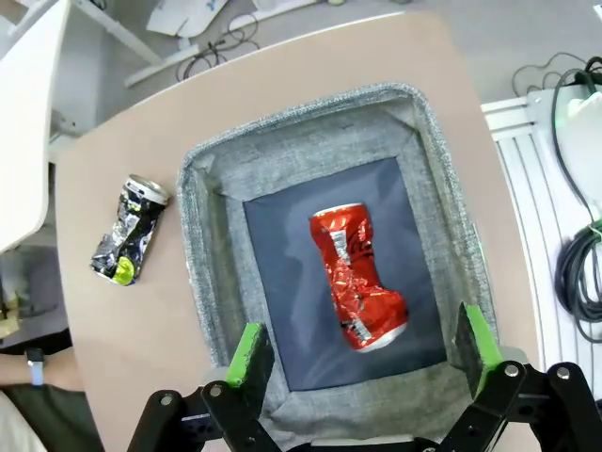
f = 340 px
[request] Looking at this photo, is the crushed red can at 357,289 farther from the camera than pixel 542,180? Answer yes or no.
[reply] No
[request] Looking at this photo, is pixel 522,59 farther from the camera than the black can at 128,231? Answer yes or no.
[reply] Yes
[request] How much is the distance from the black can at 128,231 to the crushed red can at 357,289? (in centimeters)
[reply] 25.5
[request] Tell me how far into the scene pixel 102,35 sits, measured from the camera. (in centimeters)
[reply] 154.4
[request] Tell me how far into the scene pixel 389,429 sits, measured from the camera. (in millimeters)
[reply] 264
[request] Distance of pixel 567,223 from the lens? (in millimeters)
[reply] 384
